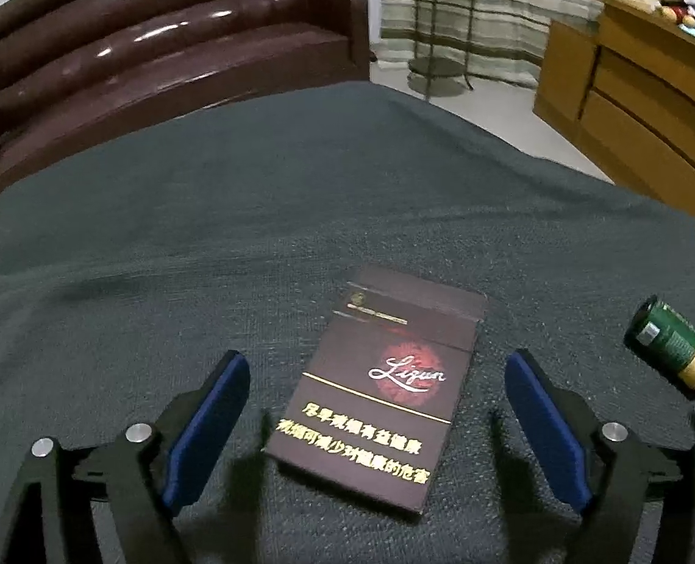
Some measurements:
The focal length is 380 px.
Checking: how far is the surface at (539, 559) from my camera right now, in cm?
9.6
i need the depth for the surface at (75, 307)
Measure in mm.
181
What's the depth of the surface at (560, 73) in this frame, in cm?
119.5
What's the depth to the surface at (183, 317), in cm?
17.5
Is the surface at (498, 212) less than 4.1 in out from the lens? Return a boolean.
false
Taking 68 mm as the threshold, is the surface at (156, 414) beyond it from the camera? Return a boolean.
true
